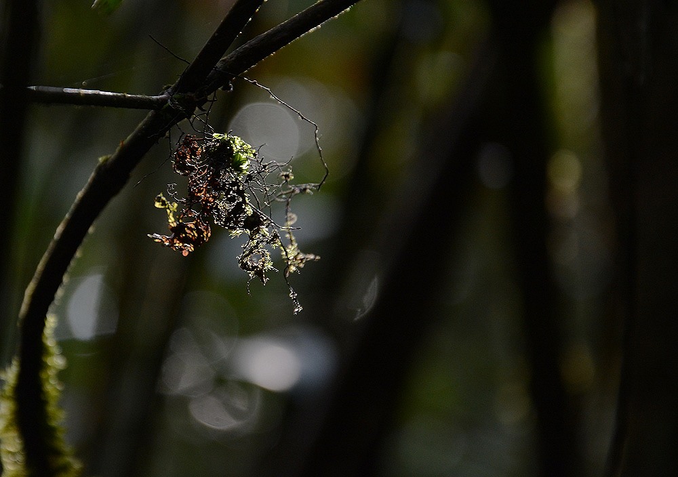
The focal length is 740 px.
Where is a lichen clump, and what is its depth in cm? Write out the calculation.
Pixel: (232, 204)
Edges: (174, 152), (303, 265)
Apparent span = √((303 − 174)² + (265 − 152)²) = 171 px
Actual span ≈ 7.0 cm
Depth = focal length × actual span / apparent span = 740 × 7.0 / 171 = 30.3 cm
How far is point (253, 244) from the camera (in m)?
0.31
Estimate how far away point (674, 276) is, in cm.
38.9
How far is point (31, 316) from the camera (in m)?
0.30
